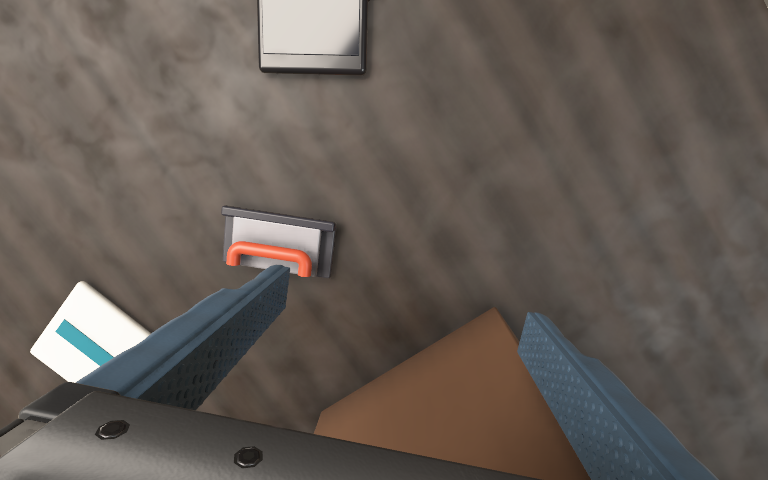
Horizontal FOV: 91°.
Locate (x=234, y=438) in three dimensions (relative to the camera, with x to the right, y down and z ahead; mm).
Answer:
(-27, 36, 68)

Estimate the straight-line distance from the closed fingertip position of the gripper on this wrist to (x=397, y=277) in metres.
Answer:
0.104

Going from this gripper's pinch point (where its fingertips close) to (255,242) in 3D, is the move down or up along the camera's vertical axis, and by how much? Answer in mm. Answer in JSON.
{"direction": "up", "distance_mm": 36}

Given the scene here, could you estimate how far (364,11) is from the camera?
0.264 metres

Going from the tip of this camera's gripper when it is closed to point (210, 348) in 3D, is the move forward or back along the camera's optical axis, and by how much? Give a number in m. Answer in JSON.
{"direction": "back", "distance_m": 0.081}

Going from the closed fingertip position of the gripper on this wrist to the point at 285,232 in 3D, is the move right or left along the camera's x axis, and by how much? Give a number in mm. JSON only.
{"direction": "left", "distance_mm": 88}

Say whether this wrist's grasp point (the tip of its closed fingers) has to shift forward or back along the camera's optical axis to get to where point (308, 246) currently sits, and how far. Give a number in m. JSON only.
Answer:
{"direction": "forward", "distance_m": 0.090}

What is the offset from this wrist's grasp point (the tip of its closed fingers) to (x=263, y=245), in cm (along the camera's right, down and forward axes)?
(-10.2, -3.4, 8.0)

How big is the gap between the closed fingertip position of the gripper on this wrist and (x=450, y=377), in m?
0.083

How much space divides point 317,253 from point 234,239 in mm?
67

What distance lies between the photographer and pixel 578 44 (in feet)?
0.874

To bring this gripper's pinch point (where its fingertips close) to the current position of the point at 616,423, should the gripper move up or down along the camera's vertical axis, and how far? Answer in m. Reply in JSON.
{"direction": "down", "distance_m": 0.018}

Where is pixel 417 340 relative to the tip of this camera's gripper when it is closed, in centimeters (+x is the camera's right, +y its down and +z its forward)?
(1.7, 4.7, 11.3)

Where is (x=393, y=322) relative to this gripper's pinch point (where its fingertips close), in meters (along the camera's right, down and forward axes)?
(-0.003, 0.031, 0.111)

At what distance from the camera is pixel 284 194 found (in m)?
0.301

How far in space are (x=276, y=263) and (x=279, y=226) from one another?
30mm

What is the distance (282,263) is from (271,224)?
0.105 ft

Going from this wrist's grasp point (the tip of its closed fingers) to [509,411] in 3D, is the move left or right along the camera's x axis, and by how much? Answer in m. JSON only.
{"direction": "right", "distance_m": 0.054}

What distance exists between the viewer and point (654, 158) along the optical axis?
0.912 feet

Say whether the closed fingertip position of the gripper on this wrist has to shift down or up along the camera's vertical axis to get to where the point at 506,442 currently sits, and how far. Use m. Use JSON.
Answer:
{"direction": "down", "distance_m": 0.058}
